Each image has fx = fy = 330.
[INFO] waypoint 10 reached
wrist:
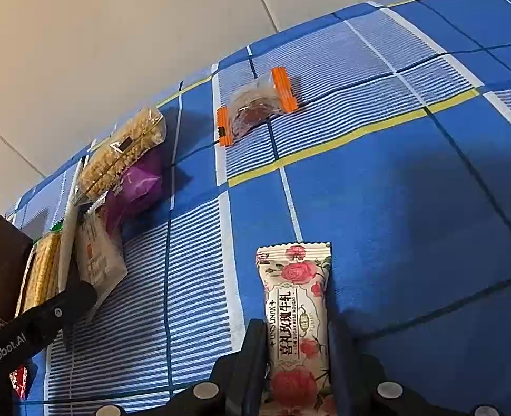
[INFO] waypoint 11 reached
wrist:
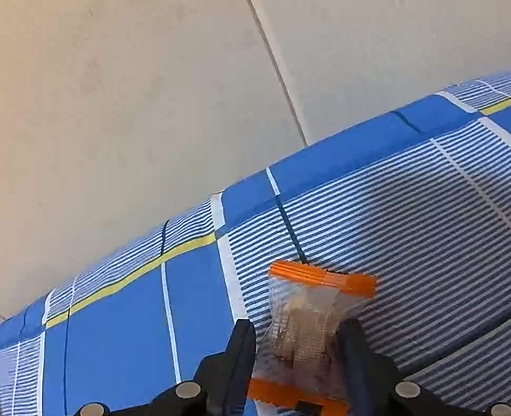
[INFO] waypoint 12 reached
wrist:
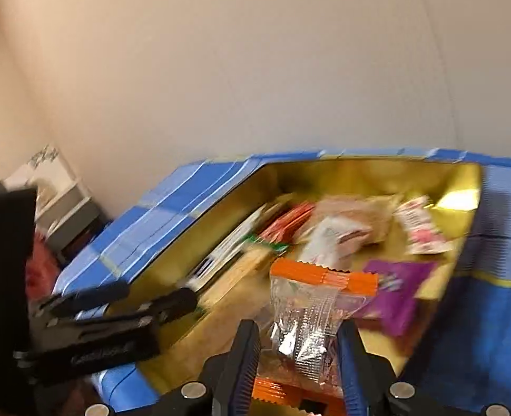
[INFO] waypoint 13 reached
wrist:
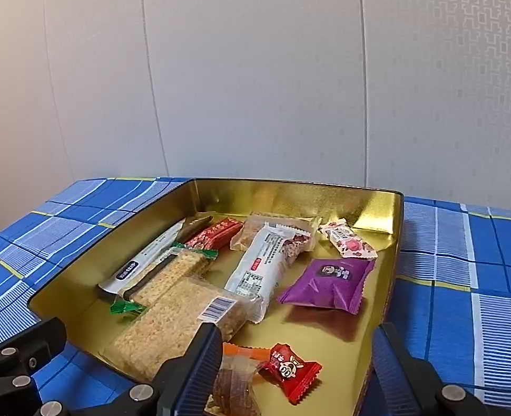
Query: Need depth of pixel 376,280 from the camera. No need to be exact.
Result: ~274 mm
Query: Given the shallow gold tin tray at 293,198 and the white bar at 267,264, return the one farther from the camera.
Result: the shallow gold tin tray
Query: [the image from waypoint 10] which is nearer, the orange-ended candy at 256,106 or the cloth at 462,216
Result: the cloth
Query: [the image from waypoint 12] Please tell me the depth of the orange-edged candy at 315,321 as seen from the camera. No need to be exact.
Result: ~114 mm
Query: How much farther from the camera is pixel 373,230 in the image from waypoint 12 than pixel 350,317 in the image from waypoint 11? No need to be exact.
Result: 154 mm
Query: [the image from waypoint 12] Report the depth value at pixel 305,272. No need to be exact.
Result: ~130 mm
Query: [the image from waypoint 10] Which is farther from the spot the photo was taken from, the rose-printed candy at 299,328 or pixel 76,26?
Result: pixel 76,26
